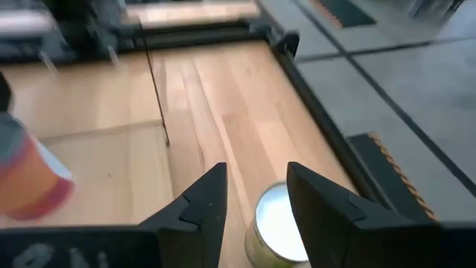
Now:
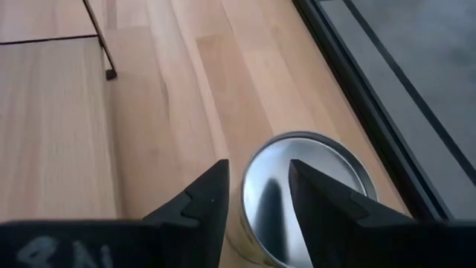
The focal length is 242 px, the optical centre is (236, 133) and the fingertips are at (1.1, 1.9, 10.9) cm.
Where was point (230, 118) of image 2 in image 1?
[247, 170]
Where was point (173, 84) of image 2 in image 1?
[207, 149]
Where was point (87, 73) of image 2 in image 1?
[156, 145]
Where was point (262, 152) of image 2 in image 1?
[269, 191]
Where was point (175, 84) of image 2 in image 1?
[208, 149]
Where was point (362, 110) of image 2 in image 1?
[346, 163]
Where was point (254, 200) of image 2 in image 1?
[265, 222]
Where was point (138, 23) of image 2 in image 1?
[182, 106]
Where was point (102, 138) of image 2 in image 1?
[168, 188]
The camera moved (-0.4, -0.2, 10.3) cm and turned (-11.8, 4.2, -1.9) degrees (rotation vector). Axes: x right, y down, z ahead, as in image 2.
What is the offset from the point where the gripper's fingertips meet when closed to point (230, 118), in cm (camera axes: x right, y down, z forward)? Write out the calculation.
In image 1: (247, 170)
Lens distortion: small
Without the rotation = (247, 170) rotated by (11.8, -4.2, 1.9) degrees = (229, 120)
Shift in y = 120 − 118 = 2 px, too small to triangulate
Estimated depth ≈ 23.9 cm
Right of the camera = (x − centre x) × depth ÷ focal length = (230 − 236) × 23.9 ÷ 242 = -0.6 cm
Down from the camera = (y − centre y) × depth ÷ focal length = (118 − 133) × 23.9 ÷ 242 = -1.5 cm
From the fingertips = (right, down, depth) − fingertips = (-0.6, -1.5, 23.9) − (1.1, 1.9, 10.9) = (-1.7, -3.4, 13.0) cm
Between the fingers? no
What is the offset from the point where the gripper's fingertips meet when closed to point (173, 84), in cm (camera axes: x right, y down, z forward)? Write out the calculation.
In image 1: (207, 149)
Lens distortion: small
Without the rotation = (207, 149) rotated by (11.8, -4.2, 1.9) degrees = (189, 97)
Shift in x = 189 − 173 = 16 px
Pixels from centre = 189 − 236 = -47 px
Depth = (focal length × move right − pixels from centre × move ahead) ÷ shift = (242 × (-0.4) − (-47) × 10.3) ÷ 16 = (-96.8 − (-484.1)) ÷ 16 = 387.3 ÷ 16 = 24.2 cm
Right of the camera = (x − centre x) × depth ÷ focal length = (173 − 236) × 24.2 ÷ 242 = -6.3 cm
Down from the camera = (y − centre y) × depth ÷ focal length = (84 − 133) × 24.2 ÷ 242 = -4.9 cm
From the fingertips = (right, down, depth) − fingertips = (-6.3, -4.9, 24.2) − (1.1, 1.9, 10.9) = (-7.4, -6.8, 13.3) cm
Between the fingers? no
